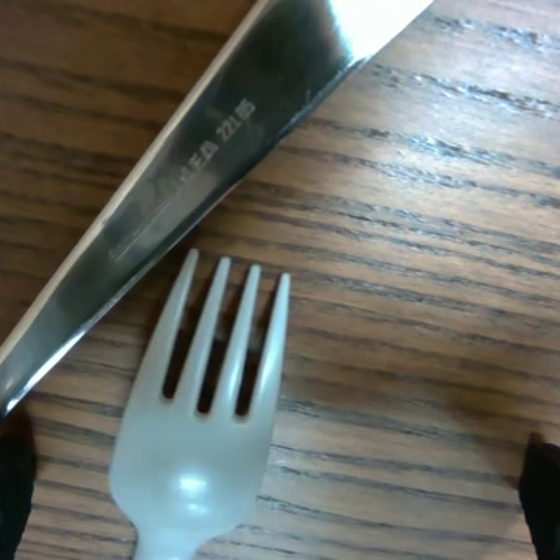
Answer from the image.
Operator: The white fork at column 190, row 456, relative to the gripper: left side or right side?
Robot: left
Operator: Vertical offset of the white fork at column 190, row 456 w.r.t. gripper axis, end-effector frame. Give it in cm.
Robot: up 0.6
